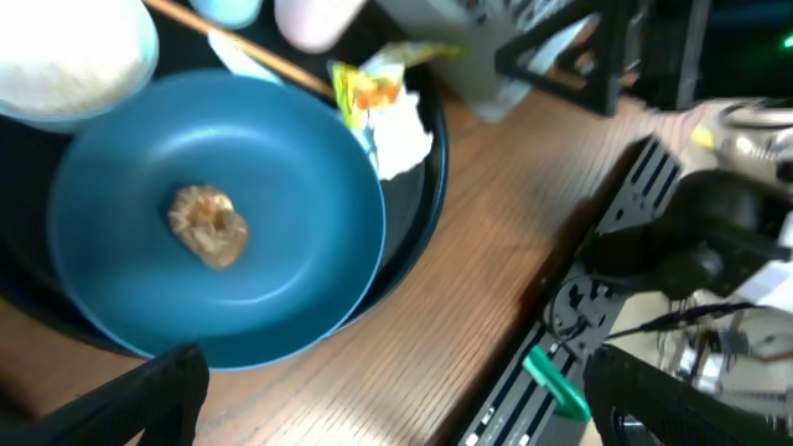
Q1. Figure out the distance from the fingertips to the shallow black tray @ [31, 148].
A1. Approximately 12 inches.

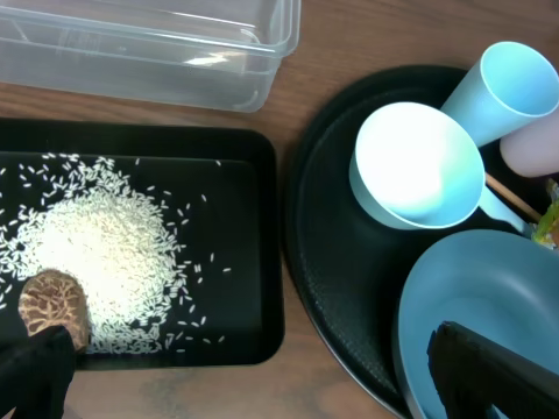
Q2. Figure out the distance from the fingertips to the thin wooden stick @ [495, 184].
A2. Approximately 15 inches.

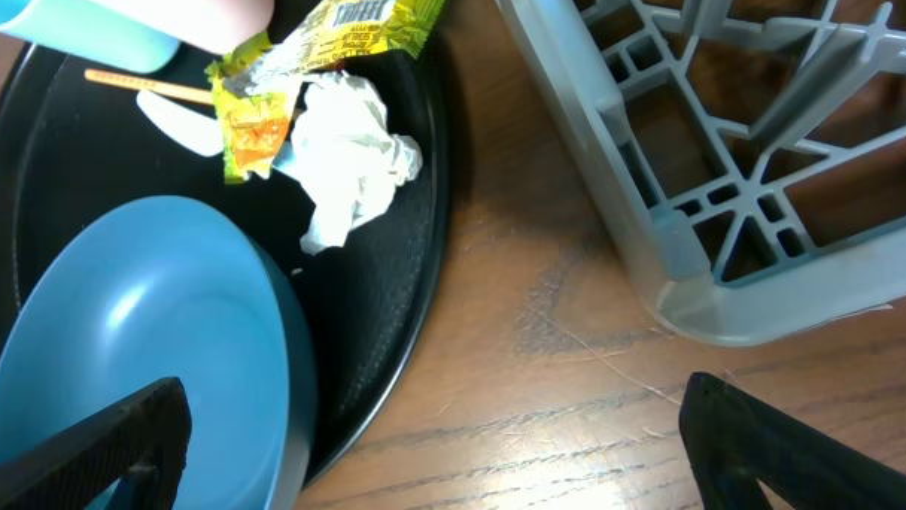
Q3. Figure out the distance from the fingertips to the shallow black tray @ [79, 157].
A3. Approximately 14 inches.

